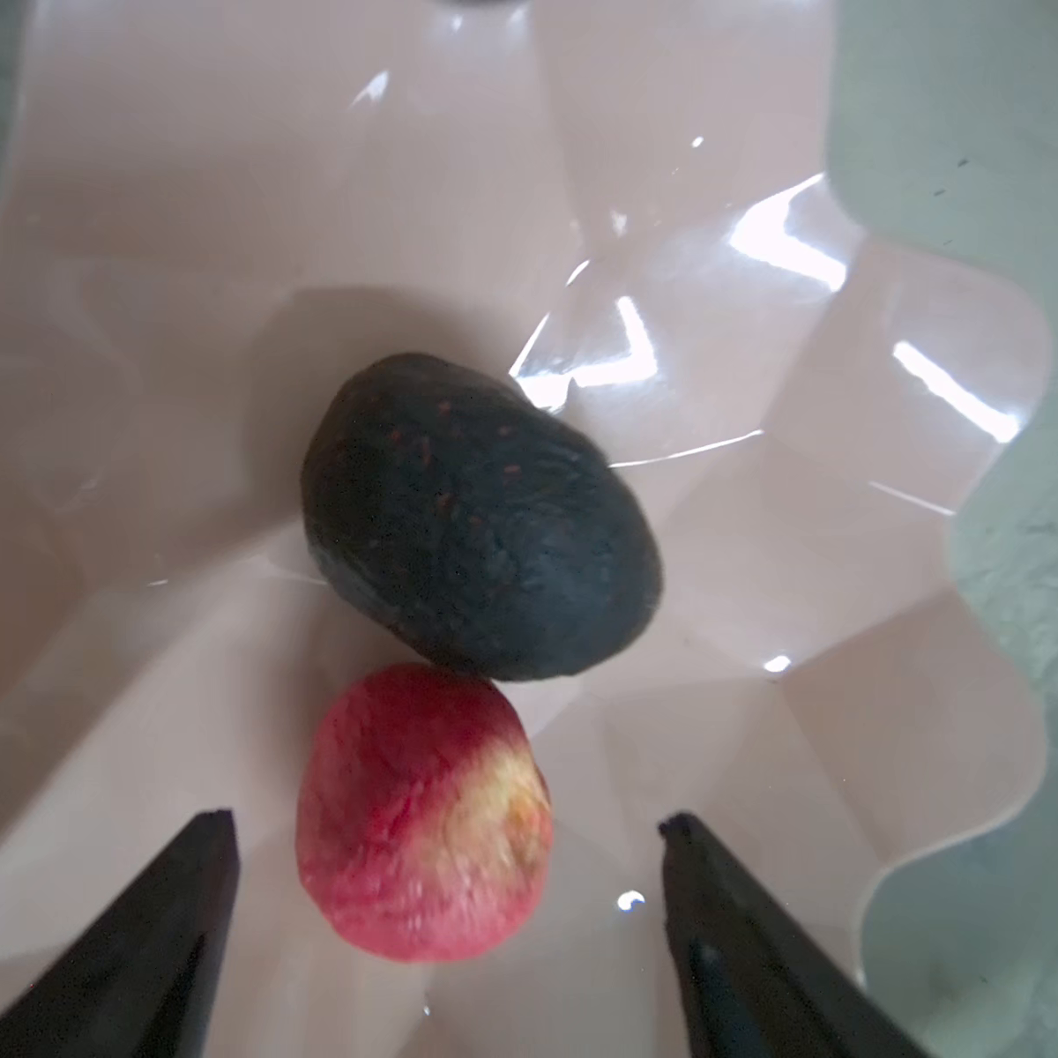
If you slide a card upward over the picture from the bottom, which of the red apple or the avocado disappears sooner? Return JSON.
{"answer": "the red apple"}
If the photo is trimmed a little at a time from the bottom, which of the avocado or the red apple gets cut off first? Return JSON.
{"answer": "the red apple"}
